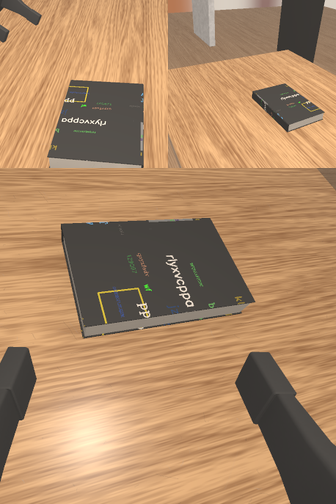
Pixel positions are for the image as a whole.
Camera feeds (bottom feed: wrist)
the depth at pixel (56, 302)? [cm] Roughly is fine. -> It's 23 centimeters away.
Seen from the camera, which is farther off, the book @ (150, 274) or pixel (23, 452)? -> The more distant is the book @ (150, 274).
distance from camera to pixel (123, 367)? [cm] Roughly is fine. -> 22 centimeters or so.
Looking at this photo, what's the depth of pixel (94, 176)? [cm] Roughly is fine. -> The camera is 32 centimeters from pixel (94, 176).
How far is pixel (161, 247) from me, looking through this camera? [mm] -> That's 269 millimeters.
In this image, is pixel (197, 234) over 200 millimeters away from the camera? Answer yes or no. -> Yes.
